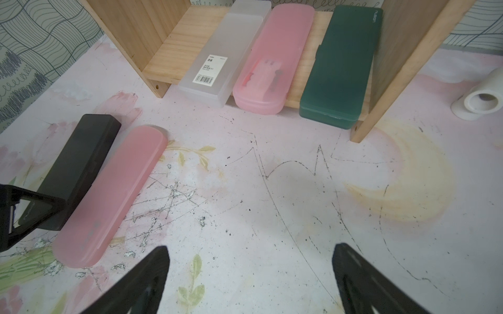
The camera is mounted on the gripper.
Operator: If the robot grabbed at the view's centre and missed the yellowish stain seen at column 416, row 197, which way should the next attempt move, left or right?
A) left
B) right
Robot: B
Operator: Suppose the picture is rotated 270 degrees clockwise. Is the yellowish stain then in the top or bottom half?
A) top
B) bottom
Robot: A
